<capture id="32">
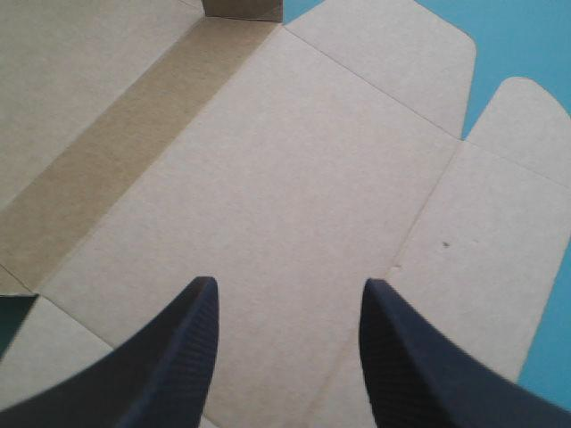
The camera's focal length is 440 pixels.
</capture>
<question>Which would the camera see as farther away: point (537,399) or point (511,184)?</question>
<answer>Point (511,184).</answer>
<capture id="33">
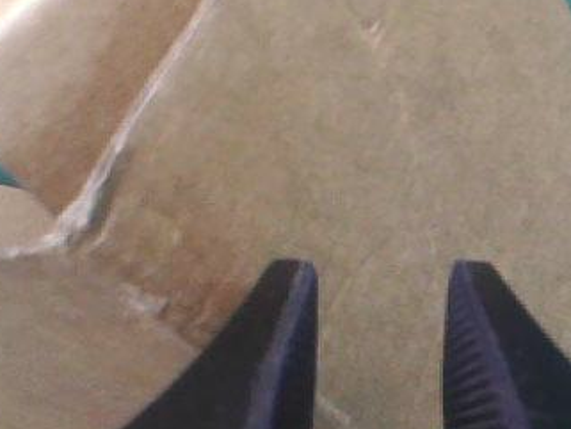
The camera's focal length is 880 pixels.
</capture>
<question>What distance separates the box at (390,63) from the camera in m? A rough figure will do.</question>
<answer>~0.14 m.</answer>
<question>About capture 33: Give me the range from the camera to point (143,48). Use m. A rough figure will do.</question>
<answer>~0.11 m.</answer>
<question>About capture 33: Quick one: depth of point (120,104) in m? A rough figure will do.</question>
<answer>~0.11 m.</answer>
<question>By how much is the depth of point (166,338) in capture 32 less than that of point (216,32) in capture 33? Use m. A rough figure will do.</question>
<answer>0.02 m.</answer>
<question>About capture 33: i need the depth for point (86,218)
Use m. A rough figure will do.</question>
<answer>~0.10 m.</answer>
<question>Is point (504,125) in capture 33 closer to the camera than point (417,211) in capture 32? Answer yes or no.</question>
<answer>Yes.</answer>
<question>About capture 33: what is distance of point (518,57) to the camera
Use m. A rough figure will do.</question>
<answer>~0.17 m.</answer>
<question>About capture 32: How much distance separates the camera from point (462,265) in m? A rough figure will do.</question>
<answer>~0.31 m.</answer>
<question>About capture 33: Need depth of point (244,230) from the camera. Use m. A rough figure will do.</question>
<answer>~0.12 m.</answer>
